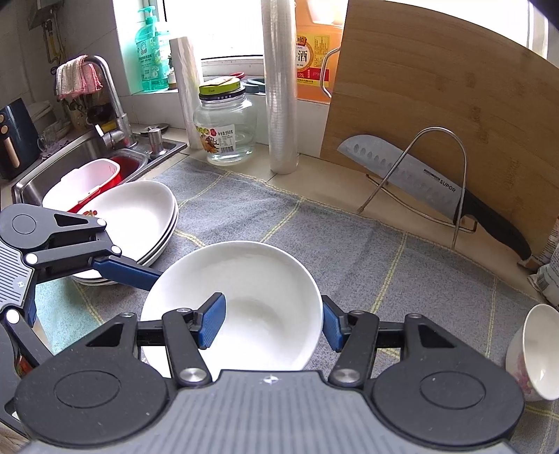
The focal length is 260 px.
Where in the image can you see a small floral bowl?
(535, 353)

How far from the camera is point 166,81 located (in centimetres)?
61.2

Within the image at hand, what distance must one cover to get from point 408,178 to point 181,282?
0.928 ft

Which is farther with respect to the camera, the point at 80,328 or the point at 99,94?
the point at 99,94

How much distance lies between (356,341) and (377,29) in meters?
0.36

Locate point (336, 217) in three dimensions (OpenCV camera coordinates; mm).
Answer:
(88, -28, 341)

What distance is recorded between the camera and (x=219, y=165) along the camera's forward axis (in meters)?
0.47

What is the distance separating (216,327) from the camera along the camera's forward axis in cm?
11.3

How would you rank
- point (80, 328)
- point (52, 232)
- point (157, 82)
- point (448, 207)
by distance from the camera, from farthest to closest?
point (157, 82), point (448, 207), point (80, 328), point (52, 232)

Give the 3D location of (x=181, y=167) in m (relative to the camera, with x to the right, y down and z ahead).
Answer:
(-0.172, -0.138, 0.469)

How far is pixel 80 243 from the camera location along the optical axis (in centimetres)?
14.7

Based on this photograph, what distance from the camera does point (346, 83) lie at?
28.9 centimetres

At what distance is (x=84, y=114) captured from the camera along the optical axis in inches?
30.98

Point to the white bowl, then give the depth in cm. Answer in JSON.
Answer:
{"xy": [241, 300], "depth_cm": 17.1}

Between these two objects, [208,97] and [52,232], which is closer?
[52,232]

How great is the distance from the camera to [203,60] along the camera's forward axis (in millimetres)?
596

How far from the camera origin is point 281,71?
12.32 inches

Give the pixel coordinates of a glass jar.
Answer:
(225, 129)

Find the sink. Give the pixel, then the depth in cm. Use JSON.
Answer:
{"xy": [70, 157], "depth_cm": 73.8}

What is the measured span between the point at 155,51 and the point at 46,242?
70.1 centimetres

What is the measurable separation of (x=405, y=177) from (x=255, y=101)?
1.044 ft
